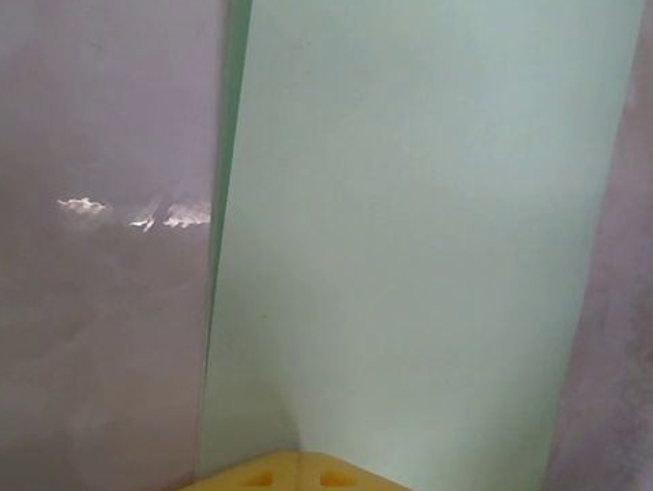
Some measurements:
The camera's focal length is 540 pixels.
How far is the point at (270, 177) from me, looking through this camera?
about 8.1 centimetres
Of the point at (386, 347) and the point at (146, 27), which is a longer way from the camera?
the point at (386, 347)
is the point at (293, 66) nearer to camera compared to the point at (442, 334)
True or false?
true
Tell me the distance from the viewpoint to the point at (169, 467).
about 7.6 centimetres
How far away does the point at (188, 400) sit from the point where this was shot?
about 7.7 centimetres
The point at (169, 467) from the point at (188, 400), distance?
about 1.0 centimetres
If I drew a straight line from the point at (386, 347) to the point at (442, 334), how long would it be?
about 1.5 centimetres
